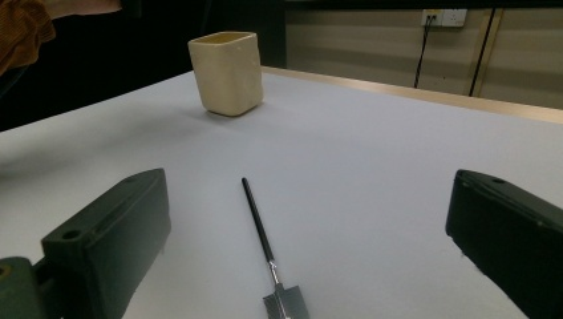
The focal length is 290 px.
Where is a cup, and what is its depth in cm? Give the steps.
Pixel: (226, 72)
Endpoints: (195, 79), (261, 69)
Span in pixels = √((261 - 195)² + (79 - 69)²) = 67 px
Physical span ≈ 10.1 cm
Depth = focal length × physical span / span in pixels = 290 × 10.1 / 67 = 43.7 cm
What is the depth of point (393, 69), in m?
1.465
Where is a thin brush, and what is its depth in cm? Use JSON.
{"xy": [260, 225], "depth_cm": 24.4}
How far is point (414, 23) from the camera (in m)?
1.307
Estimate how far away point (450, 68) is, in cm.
131.6
